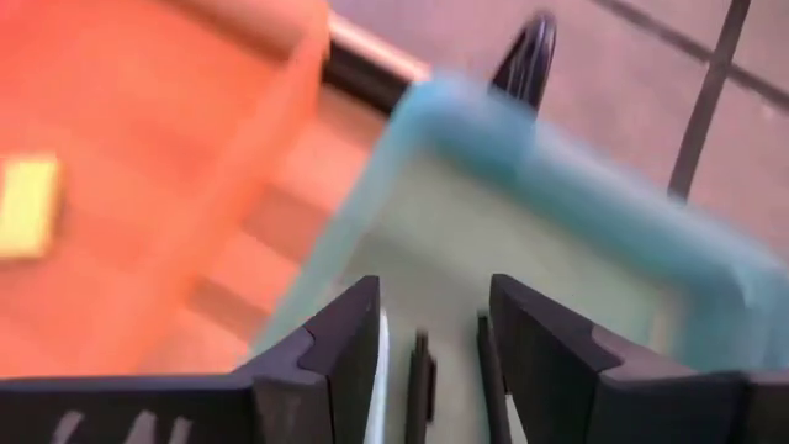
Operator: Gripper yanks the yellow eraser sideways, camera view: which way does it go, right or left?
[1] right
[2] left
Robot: 1
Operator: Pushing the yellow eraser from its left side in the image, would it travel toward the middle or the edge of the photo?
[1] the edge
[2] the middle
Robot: 2
